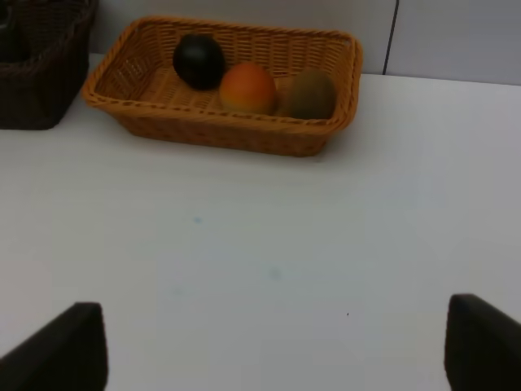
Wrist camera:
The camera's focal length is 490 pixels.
Along its longest axis, the orange-tan basket near (134,85) measures 11.6 inches.
From the dark basket near (41,85) to the orange-tan basket near (134,85) it is 4.4 inches.
